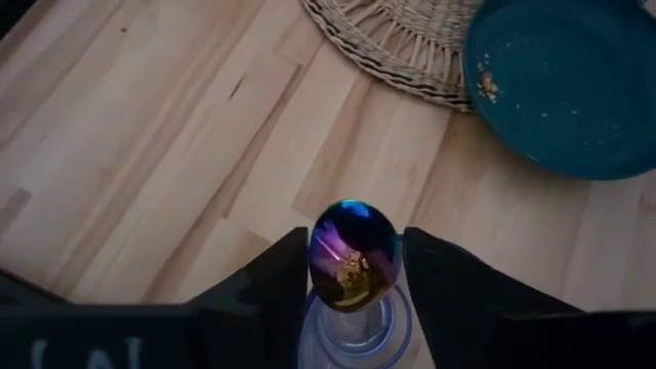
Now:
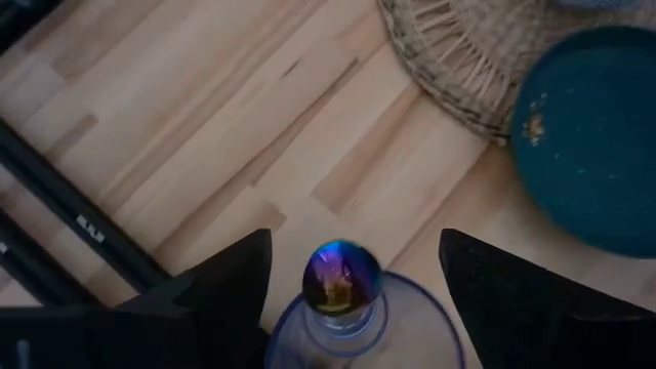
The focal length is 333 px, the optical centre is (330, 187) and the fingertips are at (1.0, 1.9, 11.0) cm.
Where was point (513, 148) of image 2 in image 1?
[476, 109]
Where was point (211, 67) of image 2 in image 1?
[152, 105]
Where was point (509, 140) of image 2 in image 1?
[470, 104]
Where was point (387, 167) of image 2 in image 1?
[362, 159]
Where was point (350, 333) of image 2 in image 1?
[370, 348]
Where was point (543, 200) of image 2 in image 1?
[522, 150]
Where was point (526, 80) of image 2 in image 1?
[466, 44]
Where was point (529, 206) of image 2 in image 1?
[509, 162]
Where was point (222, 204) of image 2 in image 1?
[199, 242]
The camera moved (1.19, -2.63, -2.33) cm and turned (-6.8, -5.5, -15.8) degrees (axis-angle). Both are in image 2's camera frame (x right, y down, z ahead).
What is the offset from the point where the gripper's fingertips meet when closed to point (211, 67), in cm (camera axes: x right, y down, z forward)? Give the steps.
Match in image 1: (152, 105)
Lens distortion: small
Corrected for the turn = (152, 105) rotated by (6.8, 5.5, 15.8) degrees = (218, 25)
Parallax in y = 25 - 67 = -42 px
Pixels from centre = 25 - 187 = -162 px
Depth = (focal length · move down - pixels from centre · move ahead) / parallax = (333 · (-2.63) - (-162) · (-2.33)) / (-42) = (-875.79 - 377.46) / (-42) = -1253.25 / (-42) = 29.8 cm
Right of the camera ≈ -10.7 cm
Down from the camera ≈ -10.9 cm
Offset = (right, down, depth) - fingertips = (-10.7, -10.9, 29.8) - (1.0, 1.9, 11.0) = (-11.7, -12.8, 18.8) cm
Between the fingers? no
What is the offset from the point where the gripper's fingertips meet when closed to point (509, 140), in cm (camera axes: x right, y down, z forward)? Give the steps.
Match in image 1: (470, 104)
Lens distortion: small
Corrected for the turn = (470, 104) rotated by (6.8, 5.5, 15.8) degrees = (539, 106)
Parallax in y = 106 - 140 = -34 px
Pixels from centre = 106 - 187 = -81 px
Depth = (focal length · move down - pixels from centre · move ahead) / parallax = (333 · (-2.63) - (-81) · (-2.33)) / (-34) = (-875.79 - 188.73) / (-34) = -1064.52 / (-34) = 31.3 cm
Right of the camera ≈ 17.1 cm
Down from the camera ≈ -4.4 cm
Offset = (right, down, depth) - fingertips = (17.1, -4.4, 31.3) - (1.0, 1.9, 11.0) = (16.1, -6.3, 20.3) cm
Between the fingers? no
